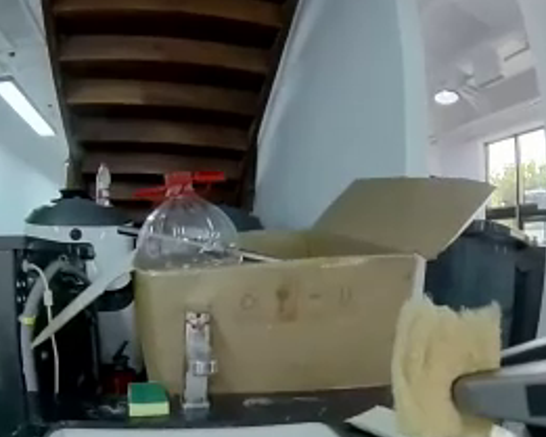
Which has the larger distance to the camera, the sponge seen at (442,371) or the spot at (461,172)?
Answer:
My answer is the spot at (461,172).
If I drew a straight line from the spot at (206,435) to the sponge seen at (442,371), how long would it be (feet)?
Answer:
It comes to 1.2 feet.
Straight-line distance, the spot at (281,141) to the spot at (461,172) (feet)?
Answer:
15.0 feet or so.
distance from the spot at (455,90) to the spot at (283,279) (feet)?
Answer:
The distance is about 18.4 feet.
